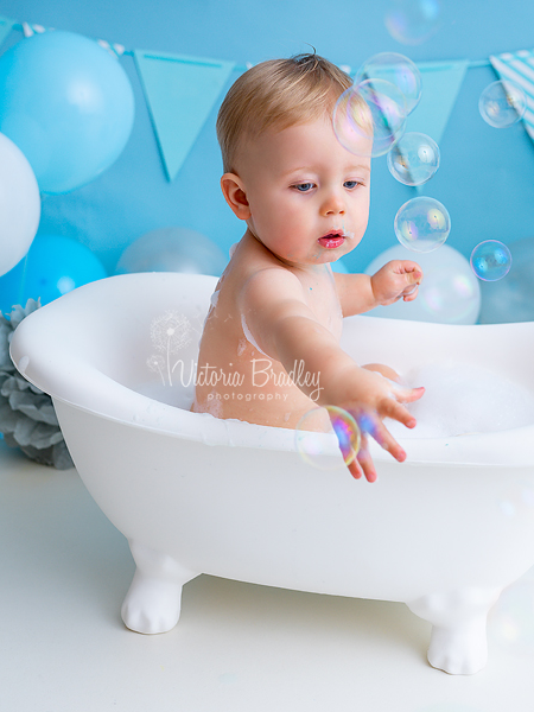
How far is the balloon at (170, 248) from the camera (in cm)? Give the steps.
Opposite edges: (120, 257), (227, 259)
Physical span ≈ 35.3 cm
Span in pixels = √((227 − 120)² + (259 − 257)²) = 107 px
Focal length ≈ 830 px
Distance = focal length × physical span / span in pixels = 830 × 35.3 / 107 = 273.8 cm
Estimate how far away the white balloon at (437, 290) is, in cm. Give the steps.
Opposite edges: (365, 272), (473, 272)
Physical span ≈ 34.2 cm
Span in pixels = 473 − 365 = 108 px
Distance = focal length × physical span / span in pixels = 830 × 34.2 / 108 = 262.8 cm
